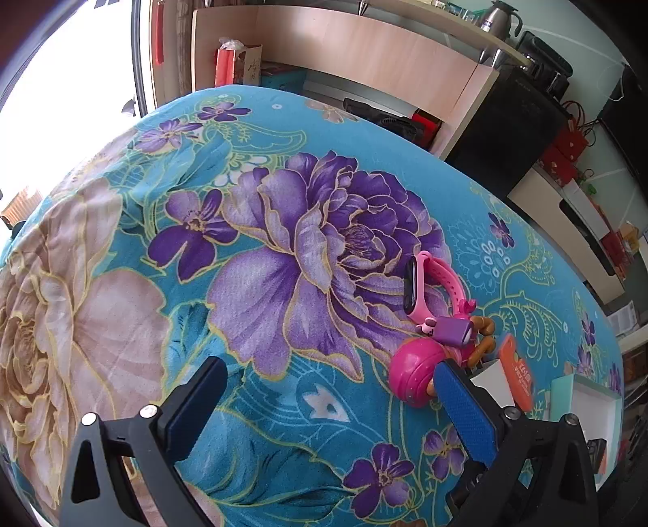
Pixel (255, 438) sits 11 centimetres from the camera.
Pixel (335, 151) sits 23 centimetres from the camera.
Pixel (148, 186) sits 15 centimetres from the camera.
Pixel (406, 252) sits 19 centimetres from the camera.
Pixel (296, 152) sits 22 centimetres from the camera.
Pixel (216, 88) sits 27 centimetres from the camera.
